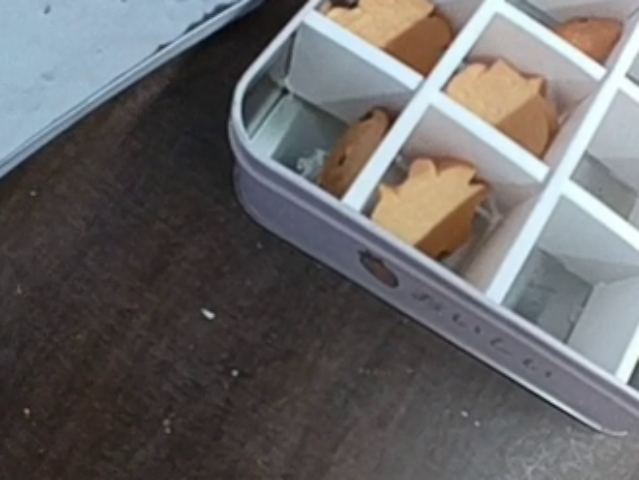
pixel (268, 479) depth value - 20.4 cm
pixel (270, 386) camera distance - 21.2 cm
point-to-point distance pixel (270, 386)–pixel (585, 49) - 15.9 cm
